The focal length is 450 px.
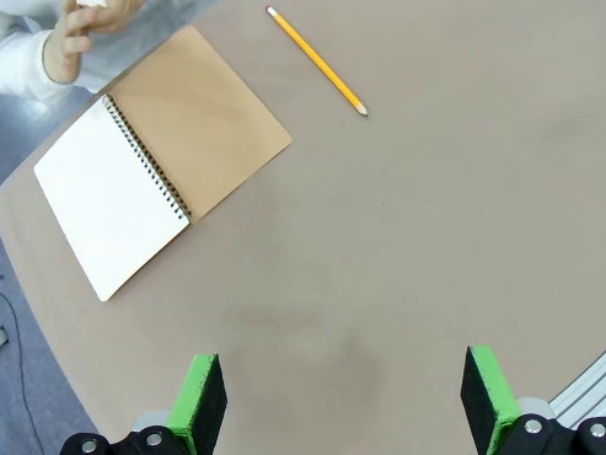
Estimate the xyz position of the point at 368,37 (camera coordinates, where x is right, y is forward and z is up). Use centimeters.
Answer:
(7.2, 46.3, 21.2)

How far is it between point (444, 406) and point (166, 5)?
0.607 meters

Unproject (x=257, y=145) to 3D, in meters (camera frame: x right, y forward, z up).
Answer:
(-0.048, 0.465, 0.086)

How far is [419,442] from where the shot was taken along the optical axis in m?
0.407

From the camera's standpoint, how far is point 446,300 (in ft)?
1.380

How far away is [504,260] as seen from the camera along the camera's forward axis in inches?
16.39

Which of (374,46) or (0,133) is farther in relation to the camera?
(0,133)

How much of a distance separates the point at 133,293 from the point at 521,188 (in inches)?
17.03

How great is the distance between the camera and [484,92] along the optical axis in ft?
1.437

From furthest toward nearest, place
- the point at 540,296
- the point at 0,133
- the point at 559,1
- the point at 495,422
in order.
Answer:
the point at 0,133 > the point at 559,1 > the point at 540,296 > the point at 495,422

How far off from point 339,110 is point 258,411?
326mm

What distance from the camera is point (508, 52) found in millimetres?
439

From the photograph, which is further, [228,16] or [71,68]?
[228,16]

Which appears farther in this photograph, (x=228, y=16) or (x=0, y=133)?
(x=0, y=133)

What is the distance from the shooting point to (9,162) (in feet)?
5.069

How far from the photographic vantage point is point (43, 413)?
143.5 cm

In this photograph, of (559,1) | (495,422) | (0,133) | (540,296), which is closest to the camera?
(495,422)

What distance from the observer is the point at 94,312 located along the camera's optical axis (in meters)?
0.475

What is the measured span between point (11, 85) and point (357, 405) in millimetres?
562

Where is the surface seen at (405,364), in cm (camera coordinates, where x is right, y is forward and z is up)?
(10.0, 41.9, -13.6)

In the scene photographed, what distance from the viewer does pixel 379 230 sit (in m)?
0.438

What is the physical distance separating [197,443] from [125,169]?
1.414 feet

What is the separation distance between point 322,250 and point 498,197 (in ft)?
0.618
